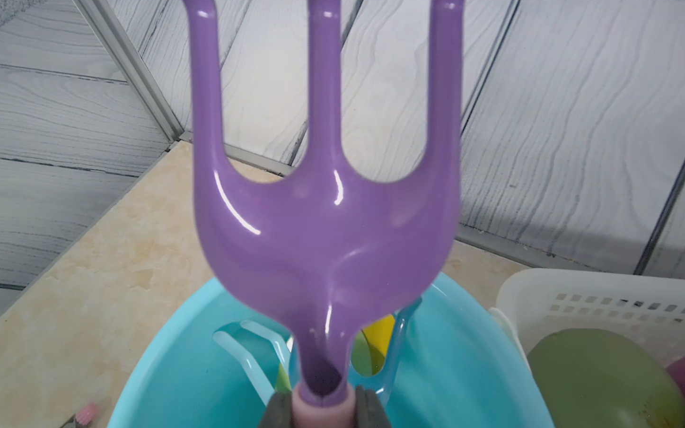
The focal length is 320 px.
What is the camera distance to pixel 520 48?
0.913 ft

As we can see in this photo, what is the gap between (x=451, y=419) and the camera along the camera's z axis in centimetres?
21.6

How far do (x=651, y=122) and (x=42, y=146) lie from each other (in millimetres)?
712

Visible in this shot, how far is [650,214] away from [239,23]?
473 millimetres

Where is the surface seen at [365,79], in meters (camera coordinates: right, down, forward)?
(0.025, -0.139, 0.355)

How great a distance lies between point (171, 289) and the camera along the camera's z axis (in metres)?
0.405

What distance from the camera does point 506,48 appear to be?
282mm

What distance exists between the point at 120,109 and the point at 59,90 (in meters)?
0.084

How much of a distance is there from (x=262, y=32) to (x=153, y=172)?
310 mm

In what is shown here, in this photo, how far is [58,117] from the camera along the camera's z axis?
1.476ft

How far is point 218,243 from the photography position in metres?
0.084

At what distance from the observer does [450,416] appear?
21.7 cm

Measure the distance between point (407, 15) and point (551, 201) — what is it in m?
0.234

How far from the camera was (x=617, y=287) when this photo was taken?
263mm

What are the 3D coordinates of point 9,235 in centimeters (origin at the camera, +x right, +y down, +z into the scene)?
(-49.0, 2.9, 43.6)

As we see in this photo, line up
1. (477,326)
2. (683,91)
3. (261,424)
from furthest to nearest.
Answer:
(683,91) → (477,326) → (261,424)

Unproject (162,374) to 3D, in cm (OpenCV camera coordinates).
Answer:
(-10.5, 8.7, 17.9)

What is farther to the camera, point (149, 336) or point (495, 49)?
point (149, 336)

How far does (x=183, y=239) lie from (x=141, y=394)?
1.012ft

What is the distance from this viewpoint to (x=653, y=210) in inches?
12.27

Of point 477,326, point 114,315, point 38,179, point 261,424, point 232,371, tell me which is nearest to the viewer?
point 261,424

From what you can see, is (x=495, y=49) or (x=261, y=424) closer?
(x=261, y=424)
